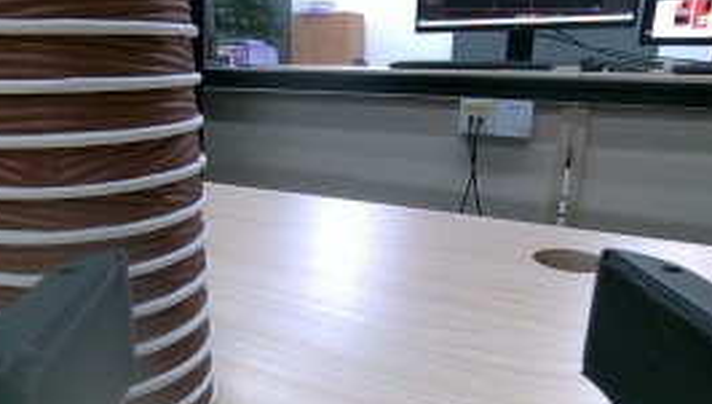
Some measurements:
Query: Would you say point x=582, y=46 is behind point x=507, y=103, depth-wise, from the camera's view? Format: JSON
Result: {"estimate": true}
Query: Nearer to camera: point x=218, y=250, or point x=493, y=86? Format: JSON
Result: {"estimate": "point x=218, y=250"}
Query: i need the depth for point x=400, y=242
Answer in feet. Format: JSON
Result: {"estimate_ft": 1.5}
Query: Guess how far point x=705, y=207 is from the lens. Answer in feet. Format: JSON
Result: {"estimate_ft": 4.3}
